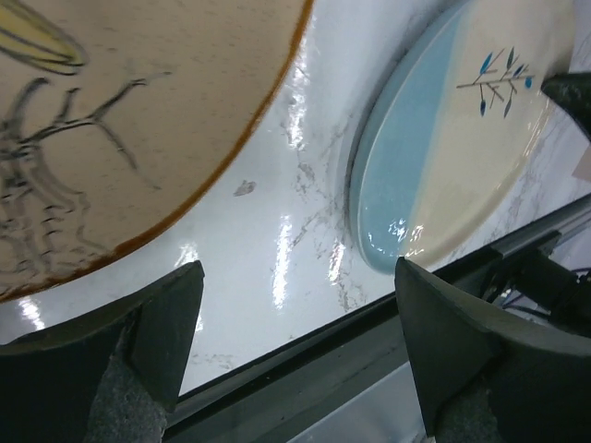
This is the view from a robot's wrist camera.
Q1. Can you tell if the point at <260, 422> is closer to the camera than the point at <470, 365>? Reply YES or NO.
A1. NO

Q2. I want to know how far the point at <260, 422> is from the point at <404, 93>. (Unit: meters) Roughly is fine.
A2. Roughly 0.27 m in a straight line.

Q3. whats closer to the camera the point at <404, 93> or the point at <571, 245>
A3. Pretty sure it's the point at <404, 93>.

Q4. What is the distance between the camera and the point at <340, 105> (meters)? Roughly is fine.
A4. Maybe 0.18 m.

